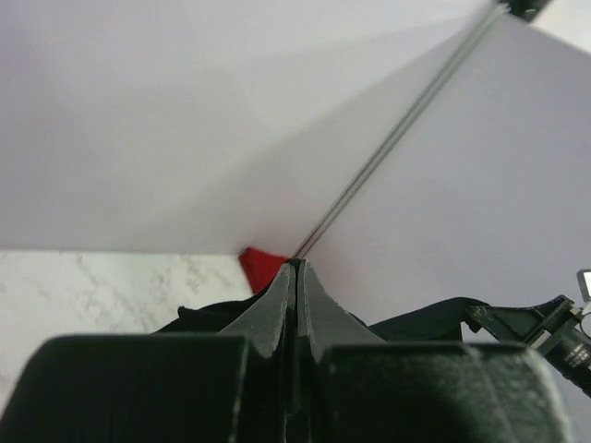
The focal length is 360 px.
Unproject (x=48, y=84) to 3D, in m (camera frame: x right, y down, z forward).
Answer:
(-0.398, -0.219, 0.564)

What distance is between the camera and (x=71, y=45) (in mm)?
542

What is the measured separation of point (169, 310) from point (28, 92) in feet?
1.675

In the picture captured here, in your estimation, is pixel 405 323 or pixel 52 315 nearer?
pixel 405 323

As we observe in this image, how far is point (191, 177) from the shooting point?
2.725ft

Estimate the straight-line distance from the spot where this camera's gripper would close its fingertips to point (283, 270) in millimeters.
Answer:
24

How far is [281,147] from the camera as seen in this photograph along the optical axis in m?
0.892

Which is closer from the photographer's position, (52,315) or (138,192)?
(52,315)

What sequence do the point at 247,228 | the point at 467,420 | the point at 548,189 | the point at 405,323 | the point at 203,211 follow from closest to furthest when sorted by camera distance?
the point at 467,420 → the point at 405,323 → the point at 548,189 → the point at 203,211 → the point at 247,228

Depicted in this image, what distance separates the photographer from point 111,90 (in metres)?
0.614

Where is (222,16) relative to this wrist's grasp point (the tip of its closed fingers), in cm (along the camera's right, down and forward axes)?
(-13.2, -37.1, 46.2)

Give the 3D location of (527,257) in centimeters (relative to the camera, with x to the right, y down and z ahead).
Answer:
(50.4, 7.8, 79.5)

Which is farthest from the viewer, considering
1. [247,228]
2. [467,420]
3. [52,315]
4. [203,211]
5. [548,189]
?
[247,228]

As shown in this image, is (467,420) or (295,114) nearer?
(467,420)

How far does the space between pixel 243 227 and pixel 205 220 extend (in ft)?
0.423

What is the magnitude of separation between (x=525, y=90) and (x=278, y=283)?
0.949 metres

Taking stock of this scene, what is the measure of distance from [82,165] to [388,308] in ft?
2.709

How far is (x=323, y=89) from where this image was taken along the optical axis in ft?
2.702

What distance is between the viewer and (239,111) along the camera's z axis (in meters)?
0.762

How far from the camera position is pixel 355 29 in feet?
2.461

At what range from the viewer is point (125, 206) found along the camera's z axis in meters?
0.800

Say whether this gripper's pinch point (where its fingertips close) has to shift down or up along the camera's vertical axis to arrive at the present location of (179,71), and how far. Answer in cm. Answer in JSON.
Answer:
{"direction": "up", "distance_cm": 29.1}

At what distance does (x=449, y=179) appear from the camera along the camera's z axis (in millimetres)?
937

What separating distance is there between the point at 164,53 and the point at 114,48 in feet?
0.257

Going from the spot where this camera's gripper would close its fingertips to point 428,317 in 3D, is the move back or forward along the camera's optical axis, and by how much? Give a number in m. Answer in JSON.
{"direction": "forward", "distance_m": 0.349}

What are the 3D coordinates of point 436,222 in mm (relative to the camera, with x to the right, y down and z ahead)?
(357, 0, 951)

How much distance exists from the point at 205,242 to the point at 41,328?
0.435 meters
